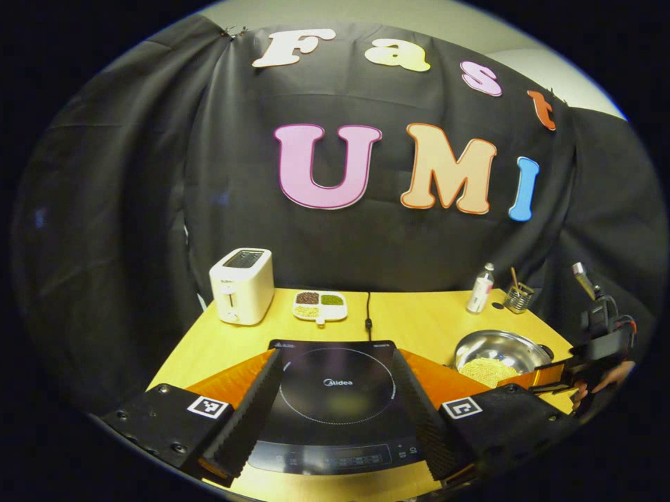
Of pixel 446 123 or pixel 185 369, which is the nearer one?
pixel 185 369

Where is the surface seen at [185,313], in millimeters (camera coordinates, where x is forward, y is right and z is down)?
(701, -585, 274)

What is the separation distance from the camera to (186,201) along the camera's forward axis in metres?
0.638

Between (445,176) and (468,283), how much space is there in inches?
18.75

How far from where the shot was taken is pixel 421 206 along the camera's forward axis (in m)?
0.632

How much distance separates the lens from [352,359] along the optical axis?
38.1cm

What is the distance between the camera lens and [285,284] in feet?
2.446

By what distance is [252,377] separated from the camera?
100 millimetres

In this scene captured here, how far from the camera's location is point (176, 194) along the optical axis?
0.606 metres

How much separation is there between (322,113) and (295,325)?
2.271 ft

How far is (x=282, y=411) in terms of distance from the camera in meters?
0.250

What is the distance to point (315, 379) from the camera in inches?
12.76

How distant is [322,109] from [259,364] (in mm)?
711

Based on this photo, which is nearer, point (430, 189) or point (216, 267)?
point (216, 267)

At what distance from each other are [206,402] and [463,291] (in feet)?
3.023

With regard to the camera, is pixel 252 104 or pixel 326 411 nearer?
pixel 326 411

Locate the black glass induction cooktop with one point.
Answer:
[338, 397]

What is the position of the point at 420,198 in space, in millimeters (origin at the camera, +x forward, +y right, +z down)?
(621, 257, -181)
